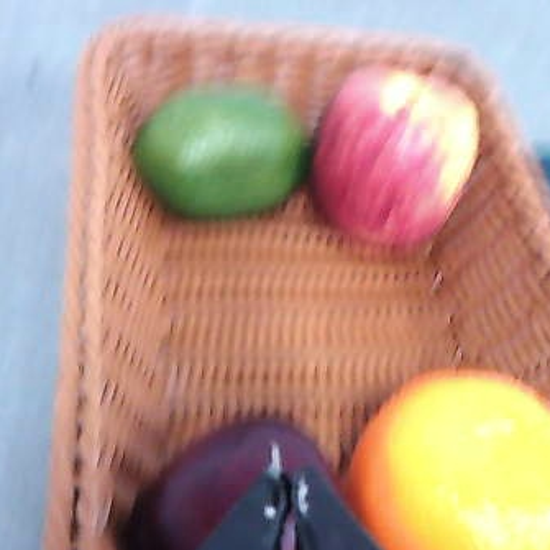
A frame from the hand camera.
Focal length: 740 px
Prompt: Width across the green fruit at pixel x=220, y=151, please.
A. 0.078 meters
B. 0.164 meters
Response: A.

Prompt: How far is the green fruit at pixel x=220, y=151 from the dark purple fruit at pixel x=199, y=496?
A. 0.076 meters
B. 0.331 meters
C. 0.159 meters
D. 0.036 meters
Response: C.

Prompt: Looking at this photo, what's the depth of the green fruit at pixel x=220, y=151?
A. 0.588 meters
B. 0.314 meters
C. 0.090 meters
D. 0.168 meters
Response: B.

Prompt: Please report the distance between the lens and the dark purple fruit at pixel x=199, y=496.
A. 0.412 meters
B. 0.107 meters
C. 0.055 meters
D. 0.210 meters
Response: D.

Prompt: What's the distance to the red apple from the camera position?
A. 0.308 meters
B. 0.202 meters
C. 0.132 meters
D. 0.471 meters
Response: A.

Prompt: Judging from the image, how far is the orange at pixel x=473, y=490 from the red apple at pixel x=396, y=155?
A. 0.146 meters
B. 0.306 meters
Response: A.

